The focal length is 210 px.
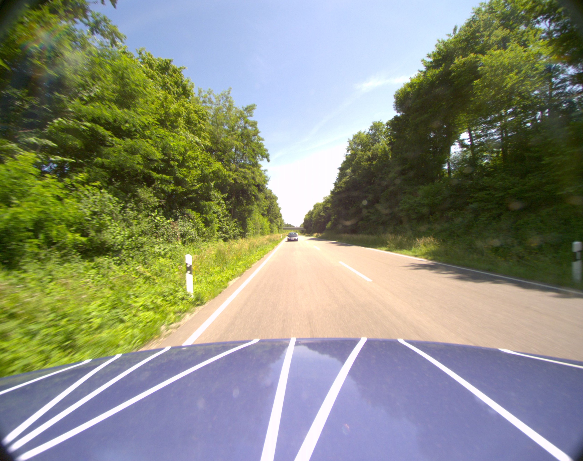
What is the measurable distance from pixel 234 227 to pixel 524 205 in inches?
789

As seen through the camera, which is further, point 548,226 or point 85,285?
point 548,226

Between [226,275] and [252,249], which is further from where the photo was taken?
[252,249]

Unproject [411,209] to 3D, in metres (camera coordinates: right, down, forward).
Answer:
(11.74, -2.00, 20.29)

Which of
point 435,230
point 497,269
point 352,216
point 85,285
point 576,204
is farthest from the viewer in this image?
point 352,216

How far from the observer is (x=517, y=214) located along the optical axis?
11366 mm

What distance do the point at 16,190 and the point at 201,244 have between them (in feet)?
29.0

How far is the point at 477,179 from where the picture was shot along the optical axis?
1375cm

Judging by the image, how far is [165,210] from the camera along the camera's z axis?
10.9 meters

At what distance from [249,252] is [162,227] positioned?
238 inches

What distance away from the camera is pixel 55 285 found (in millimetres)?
4885

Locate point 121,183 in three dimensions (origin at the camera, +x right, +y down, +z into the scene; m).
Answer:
(-8.19, -2.24, 10.23)

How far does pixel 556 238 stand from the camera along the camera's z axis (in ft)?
27.1

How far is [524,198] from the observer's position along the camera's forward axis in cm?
1067

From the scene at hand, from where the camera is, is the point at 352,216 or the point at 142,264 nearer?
the point at 142,264

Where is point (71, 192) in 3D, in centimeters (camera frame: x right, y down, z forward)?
(-761, -129, 734)

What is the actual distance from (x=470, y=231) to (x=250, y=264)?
1335 cm

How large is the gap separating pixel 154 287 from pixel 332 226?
58.5 m

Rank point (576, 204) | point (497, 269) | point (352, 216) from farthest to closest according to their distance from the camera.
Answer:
point (352, 216), point (576, 204), point (497, 269)

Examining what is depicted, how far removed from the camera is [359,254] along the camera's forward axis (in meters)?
13.6

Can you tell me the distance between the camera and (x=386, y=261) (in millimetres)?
10338

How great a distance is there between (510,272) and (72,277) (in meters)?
13.0

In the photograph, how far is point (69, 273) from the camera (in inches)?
215
